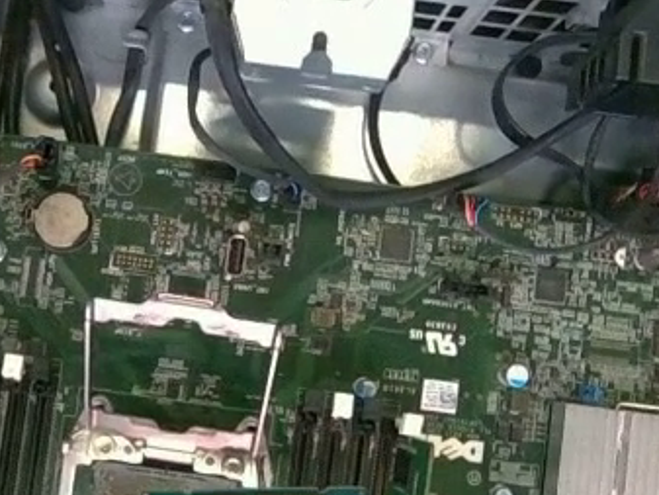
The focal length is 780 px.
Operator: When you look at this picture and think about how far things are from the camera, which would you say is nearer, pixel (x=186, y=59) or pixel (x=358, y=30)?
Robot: pixel (x=358, y=30)
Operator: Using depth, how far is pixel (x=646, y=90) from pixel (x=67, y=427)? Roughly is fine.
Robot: 21 centimetres
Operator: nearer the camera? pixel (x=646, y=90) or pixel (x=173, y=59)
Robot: pixel (x=646, y=90)
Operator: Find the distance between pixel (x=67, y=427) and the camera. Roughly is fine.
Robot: 27 centimetres
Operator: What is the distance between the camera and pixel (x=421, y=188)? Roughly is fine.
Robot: 29 centimetres
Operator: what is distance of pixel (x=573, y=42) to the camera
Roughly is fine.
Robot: 30 centimetres
